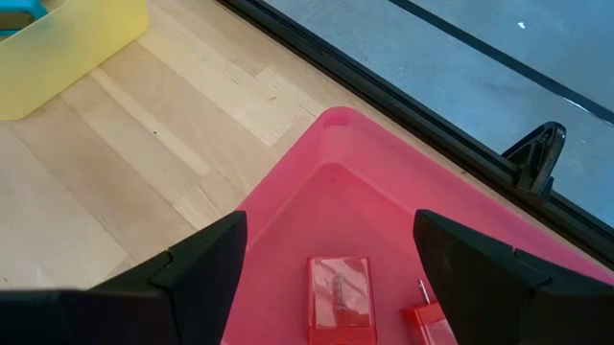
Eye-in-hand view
Tell me which is closer to the gripper: the small red block at pixel (342,314) or the yellow tray at pixel (62,46).
Answer:
The small red block.
Is the tool tip left of the digital display at pixel (15,20)? Yes or no?
Answer:
No.
How far above or below the gripper's pointing line does the digital display at pixel (15,20) sit in the in-hand camera?
Answer:
Up 8.7 cm.
Checking: how far is the digital display at pixel (15,20) from my camera right now?
Answer:
~29.6 cm.
